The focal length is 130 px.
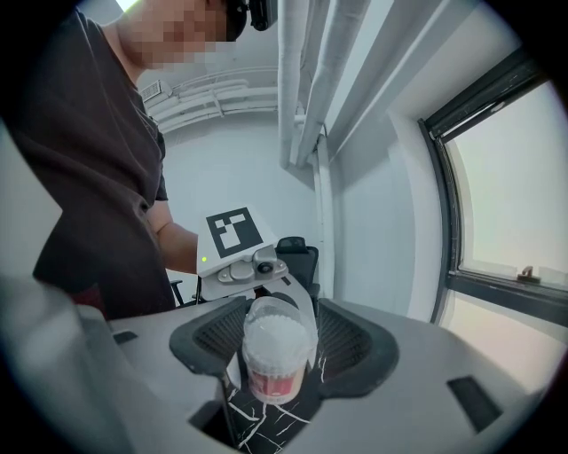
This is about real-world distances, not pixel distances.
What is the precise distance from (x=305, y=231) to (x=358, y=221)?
682 millimetres

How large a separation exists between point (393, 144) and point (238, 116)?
1.99m

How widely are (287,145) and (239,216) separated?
1244mm

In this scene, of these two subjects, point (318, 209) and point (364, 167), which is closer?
point (364, 167)

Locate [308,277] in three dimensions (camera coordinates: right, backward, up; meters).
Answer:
(0.239, -1.262, -0.452)

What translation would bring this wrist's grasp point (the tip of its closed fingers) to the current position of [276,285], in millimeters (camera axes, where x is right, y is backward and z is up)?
(-2, -42, -9)

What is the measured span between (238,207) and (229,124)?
2.13m

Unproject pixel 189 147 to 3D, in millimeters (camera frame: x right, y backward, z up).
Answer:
(-1351, -1503, 1207)

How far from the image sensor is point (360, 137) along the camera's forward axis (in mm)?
748

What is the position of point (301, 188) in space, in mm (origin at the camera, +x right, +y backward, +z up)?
(205, -1532, 512)

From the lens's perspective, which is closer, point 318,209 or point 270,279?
point 270,279

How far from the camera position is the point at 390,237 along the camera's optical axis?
23.41 inches

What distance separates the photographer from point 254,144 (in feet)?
5.00

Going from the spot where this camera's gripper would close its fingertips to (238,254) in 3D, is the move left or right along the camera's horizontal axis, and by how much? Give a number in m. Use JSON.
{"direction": "left", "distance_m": 0.038}

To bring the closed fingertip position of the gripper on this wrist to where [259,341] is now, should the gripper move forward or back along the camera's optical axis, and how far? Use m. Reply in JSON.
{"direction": "back", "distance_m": 0.025}

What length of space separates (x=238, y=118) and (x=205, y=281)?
7.344 ft

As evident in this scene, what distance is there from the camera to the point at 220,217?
0.459 feet

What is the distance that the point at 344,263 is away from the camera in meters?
1.15

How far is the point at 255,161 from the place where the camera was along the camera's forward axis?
60.01 inches

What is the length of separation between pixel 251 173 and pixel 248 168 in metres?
0.07

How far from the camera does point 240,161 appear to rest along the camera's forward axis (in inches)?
59.83

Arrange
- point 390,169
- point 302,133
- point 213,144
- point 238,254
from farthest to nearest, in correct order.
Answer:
point 213,144 > point 302,133 > point 390,169 > point 238,254

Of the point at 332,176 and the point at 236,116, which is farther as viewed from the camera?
the point at 236,116

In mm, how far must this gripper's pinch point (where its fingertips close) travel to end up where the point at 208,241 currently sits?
83

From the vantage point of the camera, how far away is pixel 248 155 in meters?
1.52

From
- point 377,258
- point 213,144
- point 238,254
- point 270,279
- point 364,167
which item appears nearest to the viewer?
point 238,254

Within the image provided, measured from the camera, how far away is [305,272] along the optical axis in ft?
4.21
